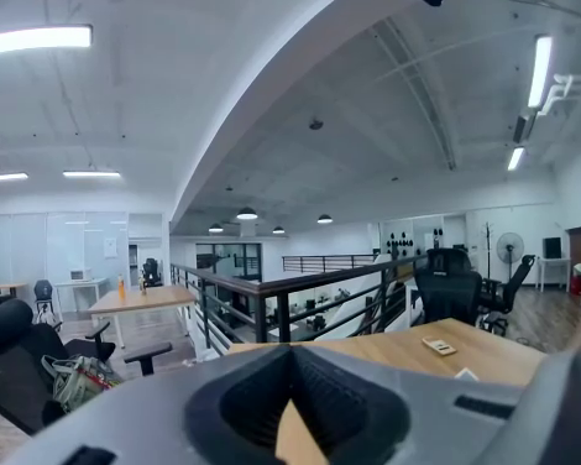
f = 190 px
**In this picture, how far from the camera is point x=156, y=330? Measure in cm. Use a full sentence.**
From the viewpoint of this photo, point x=156, y=330 is 290.3 cm away.

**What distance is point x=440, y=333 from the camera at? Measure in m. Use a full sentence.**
The camera is separated from point x=440, y=333 by 0.655 m.

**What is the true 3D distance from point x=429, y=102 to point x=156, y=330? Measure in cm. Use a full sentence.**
Going straight from point x=429, y=102 to point x=156, y=330 covers 638.6 cm.

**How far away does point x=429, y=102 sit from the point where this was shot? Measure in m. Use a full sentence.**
The depth of point x=429, y=102 is 2.310 m.

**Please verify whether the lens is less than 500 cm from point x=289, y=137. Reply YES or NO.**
YES.

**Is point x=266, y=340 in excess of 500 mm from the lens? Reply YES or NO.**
YES.

